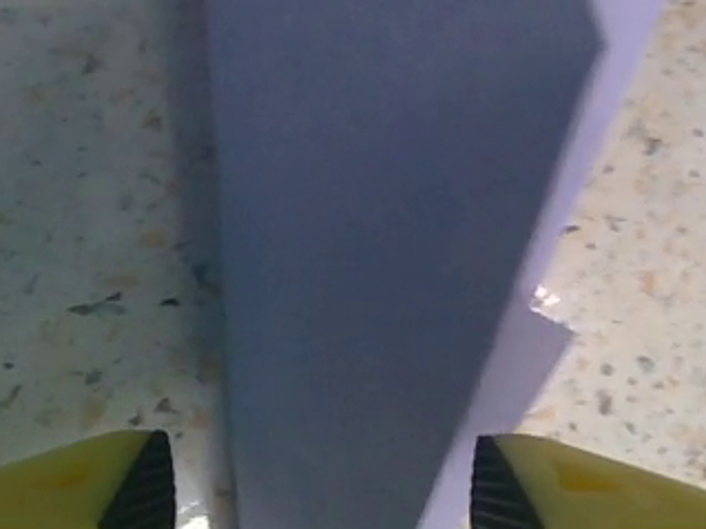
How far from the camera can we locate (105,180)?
0.11 metres

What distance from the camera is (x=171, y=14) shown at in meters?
0.11

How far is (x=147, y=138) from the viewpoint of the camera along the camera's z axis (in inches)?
4.29

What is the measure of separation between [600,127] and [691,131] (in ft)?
0.06

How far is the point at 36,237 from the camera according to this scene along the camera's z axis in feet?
0.35

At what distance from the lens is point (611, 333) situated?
14.5 cm

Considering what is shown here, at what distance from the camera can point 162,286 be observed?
0.11 m

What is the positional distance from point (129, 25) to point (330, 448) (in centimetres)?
6.1

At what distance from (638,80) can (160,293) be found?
0.270 ft

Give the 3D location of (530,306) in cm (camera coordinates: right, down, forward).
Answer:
(2.7, 0.6, 13.8)

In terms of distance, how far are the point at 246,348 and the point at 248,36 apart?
4.2 centimetres

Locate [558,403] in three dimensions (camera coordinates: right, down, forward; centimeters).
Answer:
(3.3, 2.2, 14.3)

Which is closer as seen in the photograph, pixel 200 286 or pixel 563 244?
pixel 200 286

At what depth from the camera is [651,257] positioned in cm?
14.5

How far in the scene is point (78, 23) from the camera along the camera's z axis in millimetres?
103

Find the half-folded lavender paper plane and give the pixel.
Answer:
[399, 71]

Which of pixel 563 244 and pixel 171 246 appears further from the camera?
pixel 563 244

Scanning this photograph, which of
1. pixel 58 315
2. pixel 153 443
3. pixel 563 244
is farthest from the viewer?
pixel 563 244
